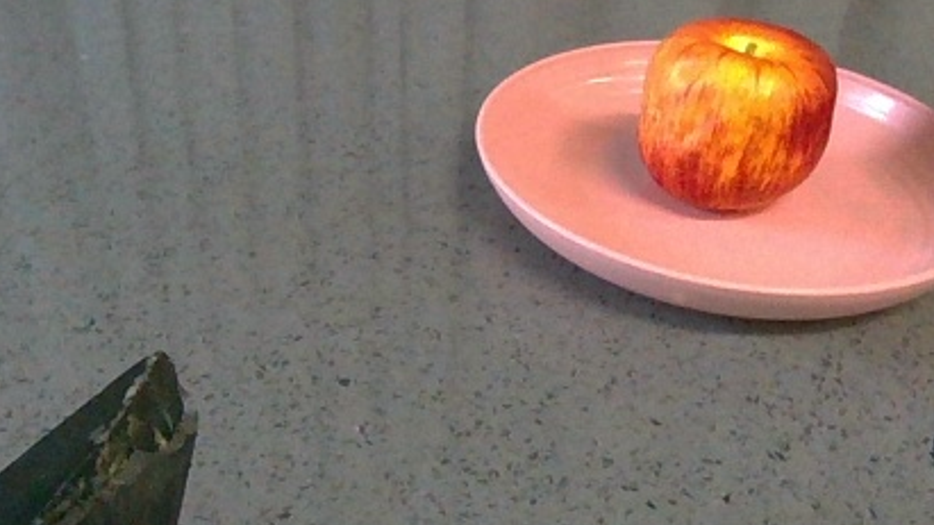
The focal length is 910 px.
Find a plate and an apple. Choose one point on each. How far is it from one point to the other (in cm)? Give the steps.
Plate: at (898, 212), depth: about 34.5 cm
Apple: at (735, 117), depth: about 30.8 cm
Difference across the image: about 8.1 cm
Depth difference = 34.5 - 30.8 = 3.7 cm
Total distance = sqrt(difference across the image^2 + depth difference^2) = sqrt(8.1^2 + 3.7^2) = 8.9 cm
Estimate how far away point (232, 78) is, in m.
0.459
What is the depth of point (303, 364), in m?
0.273
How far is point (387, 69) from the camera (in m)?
0.473
